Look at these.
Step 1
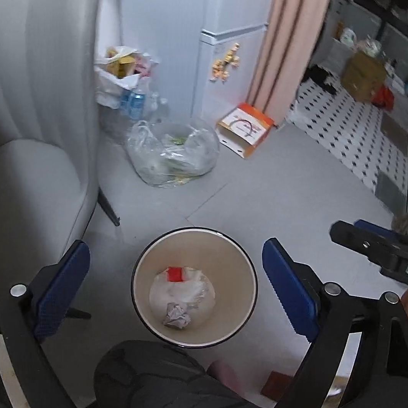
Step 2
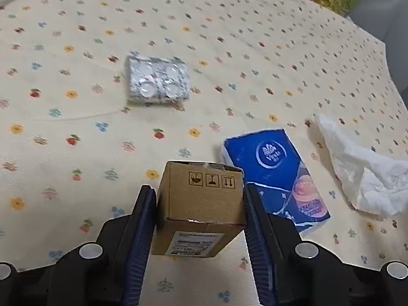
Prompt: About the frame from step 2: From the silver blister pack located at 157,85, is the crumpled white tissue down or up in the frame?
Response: down

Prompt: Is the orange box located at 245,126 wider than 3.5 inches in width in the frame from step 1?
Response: yes

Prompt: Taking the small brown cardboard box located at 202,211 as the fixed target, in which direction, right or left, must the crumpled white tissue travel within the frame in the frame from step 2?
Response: left

